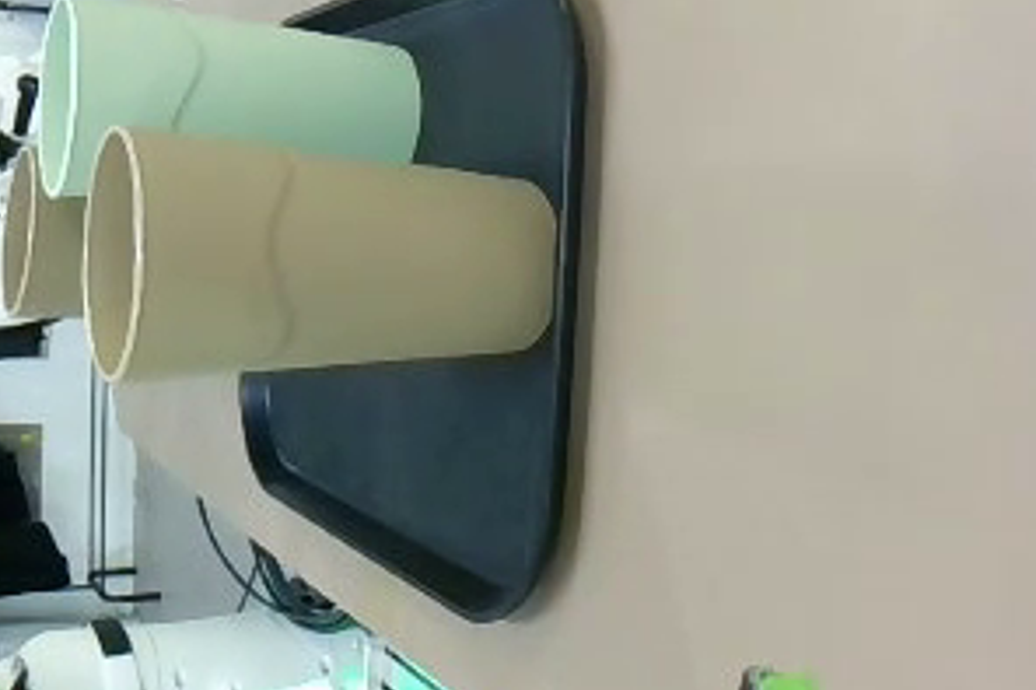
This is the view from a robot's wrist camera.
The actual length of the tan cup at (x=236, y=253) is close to 6.7 in.
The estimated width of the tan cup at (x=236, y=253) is 2.7 in.
